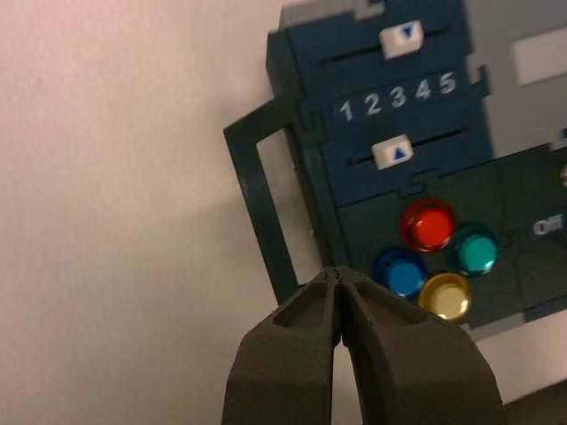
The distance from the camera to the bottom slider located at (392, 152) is 199 mm.
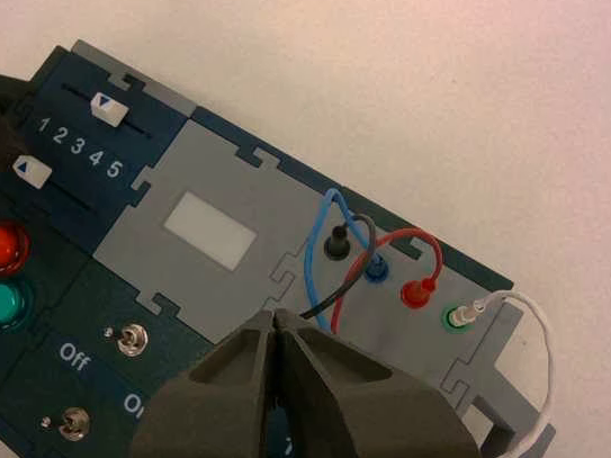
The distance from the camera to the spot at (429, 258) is 257 mm.
